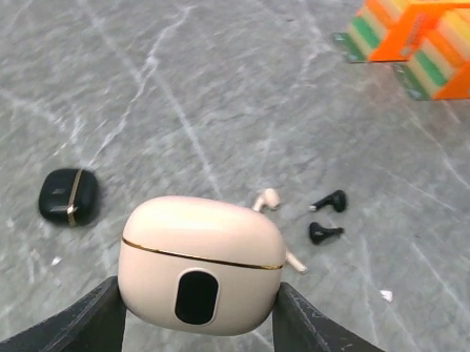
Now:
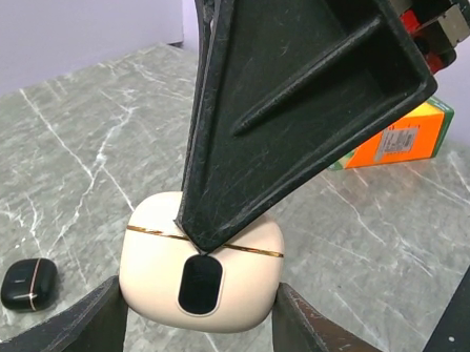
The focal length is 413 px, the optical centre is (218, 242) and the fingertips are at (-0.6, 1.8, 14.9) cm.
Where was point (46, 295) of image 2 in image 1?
[87, 210]
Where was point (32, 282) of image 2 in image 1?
[71, 194]
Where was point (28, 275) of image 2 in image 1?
[68, 187]
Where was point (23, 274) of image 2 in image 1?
[62, 185]
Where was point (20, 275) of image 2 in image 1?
[59, 186]
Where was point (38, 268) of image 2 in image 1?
[79, 180]
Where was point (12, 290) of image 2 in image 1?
[49, 201]
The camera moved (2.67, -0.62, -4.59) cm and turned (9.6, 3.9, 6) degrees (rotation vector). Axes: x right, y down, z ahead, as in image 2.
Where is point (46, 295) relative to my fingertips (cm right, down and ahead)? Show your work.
In image 1: (87, 210)
Lens distortion: small
Corrected for the turn = (87, 210) rotated by (-9.6, -3.9, -6) degrees = (56, 295)
Parallax in x = 56 - 46 = 10 px
Pixels from centre = 56 - 218 = -162 px
Depth = (focal length × move right - pixels from centre × move ahead) / parallax = (413 × 2.67 - (-162) × (-4.59)) / 10 = (1102.71 - 743.58) / 10 = 359.13 / 10 = 35.9 cm
Right of the camera ≈ -15.0 cm
Down from the camera ≈ 4.7 cm
Offset = (right, down, depth) - fingertips = (-15.0, 4.7, 35.9) - (-0.6, 1.8, 14.9) = (-14.4, 2.9, 21.0) cm
Is that point where the fingertips would close? no
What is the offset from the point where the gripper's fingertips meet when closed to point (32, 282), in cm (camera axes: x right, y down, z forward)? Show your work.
In image 1: (71, 194)
Lens distortion: small
Corrected for the turn = (71, 194) rotated by (-9.6, -3.9, -6) degrees = (38, 280)
Parallax in x = 38 - 32 = 6 px, too small to triangulate
Estimated depth ≈ 35.4 cm
Right of the camera ≈ -16.1 cm
Down from the camera ≈ 3.5 cm
Offset = (right, down, depth) - fingertips = (-16.1, 3.5, 35.4) - (-0.6, 1.8, 14.9) = (-15.5, 1.7, 20.5) cm
Is that point where the fingertips would close? no
